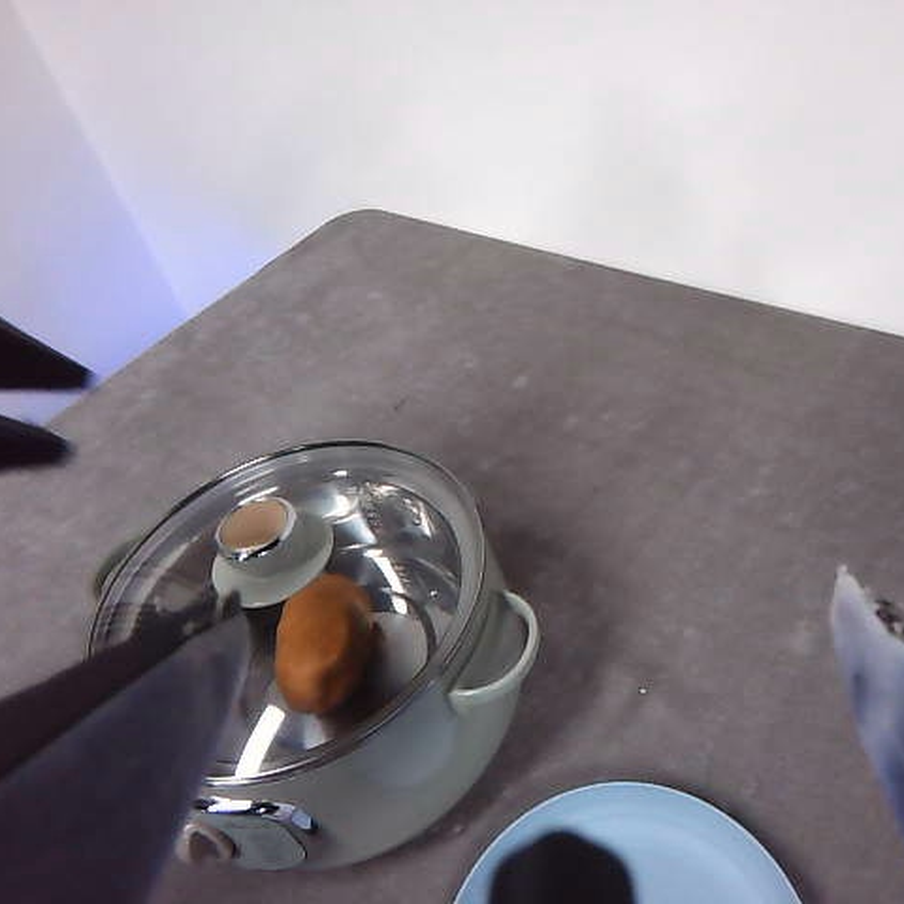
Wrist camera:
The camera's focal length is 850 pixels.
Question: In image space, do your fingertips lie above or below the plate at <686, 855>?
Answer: Above.

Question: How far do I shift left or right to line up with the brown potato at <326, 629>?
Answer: Left: 13.2 centimeters.

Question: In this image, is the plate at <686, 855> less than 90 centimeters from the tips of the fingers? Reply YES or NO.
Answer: YES.

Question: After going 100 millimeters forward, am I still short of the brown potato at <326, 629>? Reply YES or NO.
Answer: YES.

